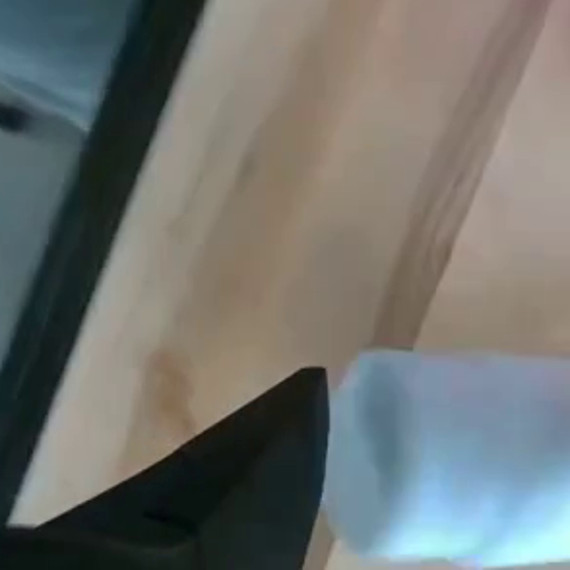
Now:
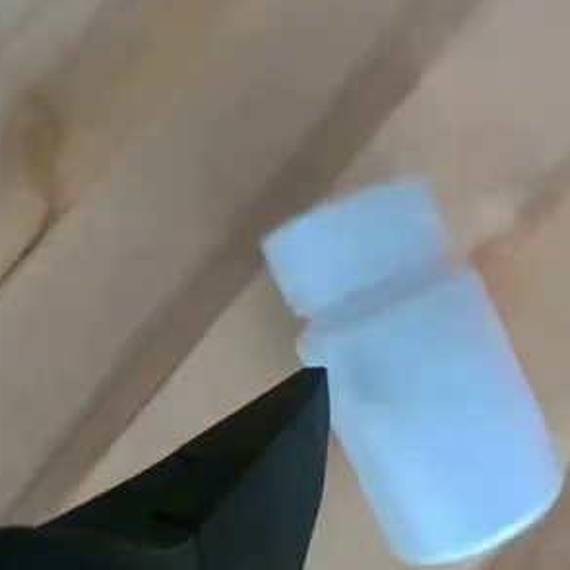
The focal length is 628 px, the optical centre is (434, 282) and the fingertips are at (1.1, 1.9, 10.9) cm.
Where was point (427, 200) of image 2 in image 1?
[497, 348]
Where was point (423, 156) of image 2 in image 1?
[479, 311]
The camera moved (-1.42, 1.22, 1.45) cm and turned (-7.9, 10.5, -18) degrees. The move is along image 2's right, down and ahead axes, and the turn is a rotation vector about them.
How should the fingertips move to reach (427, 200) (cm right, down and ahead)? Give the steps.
Same point in image 1: (497, 348)
Lens distortion: small
Corrected for the turn = (497, 348) rotated by (7.9, -10.5, 18) degrees = (373, 261)
Parallax in y = 261 − 200 = 61 px
Pixels from centre = 261 − 282 = -21 px
Depth = (focal length × move down − pixels from centre × move ahead) ÷ parallax = (628 × 1.22 − (-21) × 1.45) ÷ 61 = (766.16 − (-30.45)) ÷ 61 = 796.61 ÷ 61 = 13.1 cm
Right of the camera = (x − centre x) × depth ÷ focal length = (427 − 434) × 13.1 ÷ 628 = -0.1 cm
Down from the camera = (y − centre y) × depth ÷ focal length = (200 − 282) × 13.1 ÷ 628 = -1.7 cm
Offset = (right, down, depth) − fingertips = (-0.1, -1.7, 13.1) − (1.1, 1.9, 10.9) = (-1.2, -3.6, 2.2) cm
Between the fingers? no
